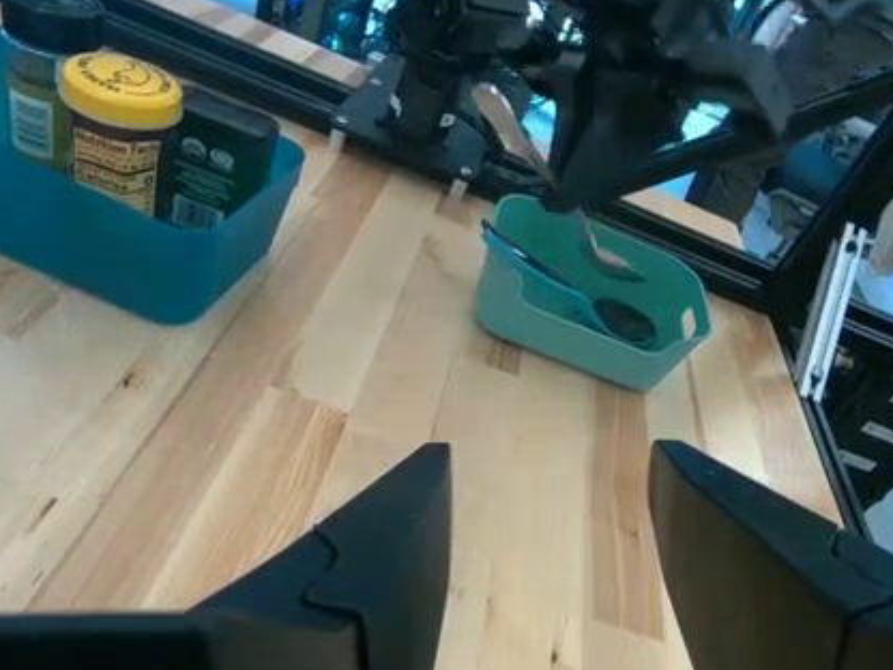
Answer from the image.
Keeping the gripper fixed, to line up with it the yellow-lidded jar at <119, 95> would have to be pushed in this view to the right.
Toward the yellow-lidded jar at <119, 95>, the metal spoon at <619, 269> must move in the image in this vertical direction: up.
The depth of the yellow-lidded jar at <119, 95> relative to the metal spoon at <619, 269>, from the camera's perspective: closer.
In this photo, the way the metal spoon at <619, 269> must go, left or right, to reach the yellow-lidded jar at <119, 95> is left.
